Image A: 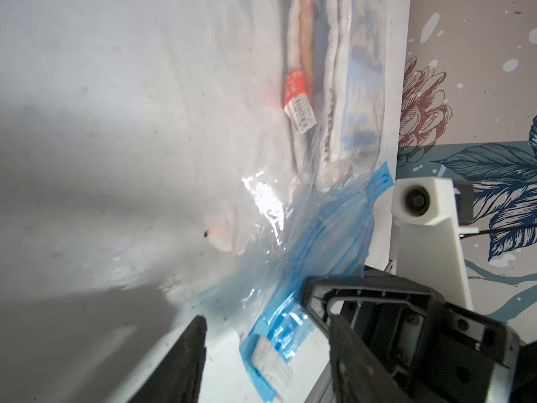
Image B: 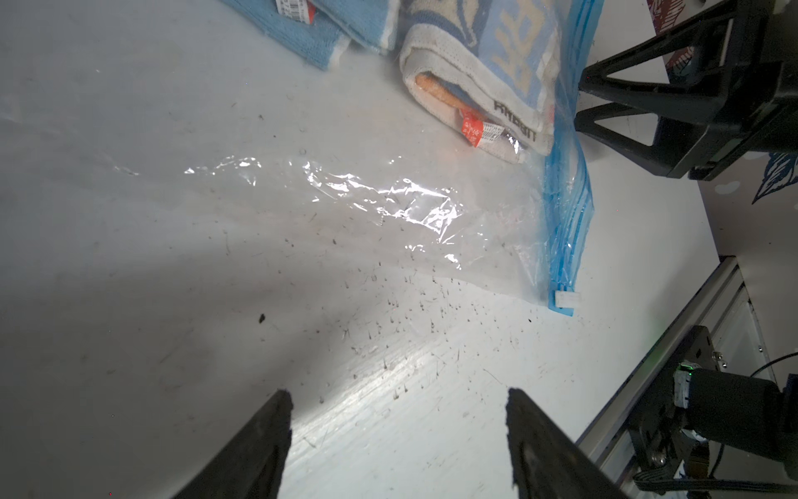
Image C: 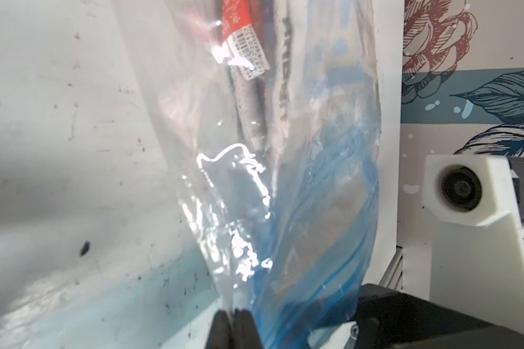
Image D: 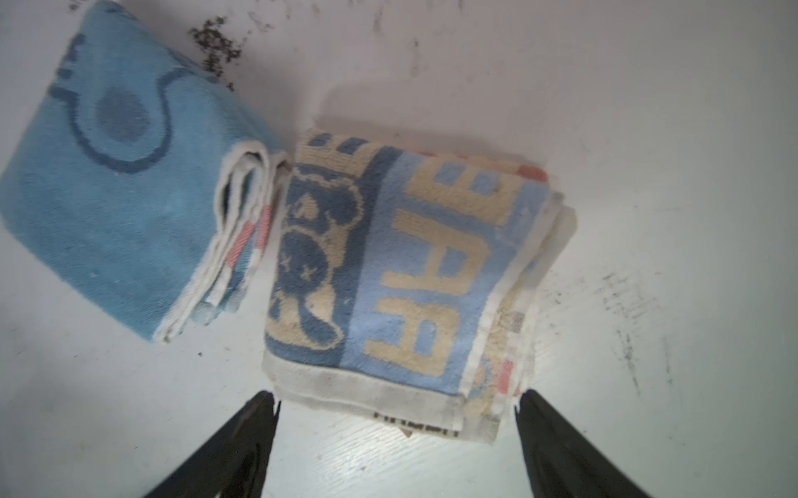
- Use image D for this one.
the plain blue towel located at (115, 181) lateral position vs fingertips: left: 15.1 centimetres
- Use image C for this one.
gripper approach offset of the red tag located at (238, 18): 9.1 centimetres
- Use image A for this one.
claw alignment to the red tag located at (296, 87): right: 1.9 centimetres; up: 8.1 centimetres
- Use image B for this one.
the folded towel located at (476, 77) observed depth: 17.2 centimetres
